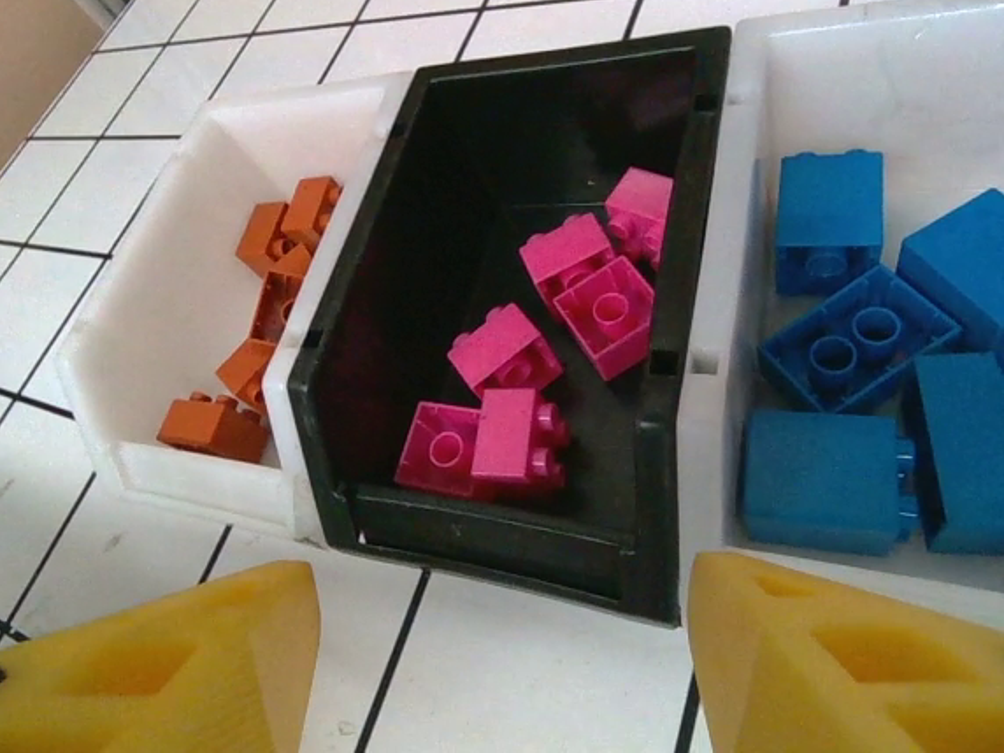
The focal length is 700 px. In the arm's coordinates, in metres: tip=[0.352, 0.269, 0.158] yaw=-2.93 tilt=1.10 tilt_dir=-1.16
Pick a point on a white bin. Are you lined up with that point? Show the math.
White bin: pixel (713, 260)
Spot straight below the gripper: (678, 709)
Gap right in the image ≈ 0.038 m
Gap up in the image ≈ 0.096 m
Image right, in the arm's axes = (cos(yaw), sin(yaw)) = (cos(-2.93), sin(-2.93)) = (-0.978, -0.210)
Image up, in the arm's axes = (-sin(yaw), cos(yaw)) = (0.210, -0.978)
Move = gap right × image right + gap up × image up = 0.038 × (-0.978, -0.210) + 0.096 × (0.210, -0.978) = (-0.017, -0.102) m
Goal = tip + move = (0.352, 0.269) + (-0.017, -0.102) = (0.335, 0.167) m
Distance to move = √((-0.017)² + (-0.102)²) = 0.103 m
Lined up (within 0.02 m)? 0.103 ≥ 0.02, so no
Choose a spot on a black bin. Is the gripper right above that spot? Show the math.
Black bin: pixel (501, 532)
Spot straight below the gripper: (678, 709)
Gap right in the image ≈ -0.038 m
Gap up in the image ≈ 0.045 m
Image right, in the arm's axes = (cos(yaw), sin(yaw)) = (cos(-2.93), sin(-2.93)) = (-0.978, -0.210)
Image up, in the arm's axes = (-sin(yaw), cos(yaw)) = (0.210, -0.978)
Move = gap right × image right + gap up × image up = -0.038 × (-0.978, -0.210) + 0.045 × (0.210, -0.978) = (0.047, -0.036) m
Goal = tip + move = (0.352, 0.269) + (0.047, -0.036) = (0.399, 0.233) m
Distance to move = √(0.047² + (-0.036)²) = 0.059 m
Lined up (within 0.02 m)? 0.059 ≥ 0.02, so no
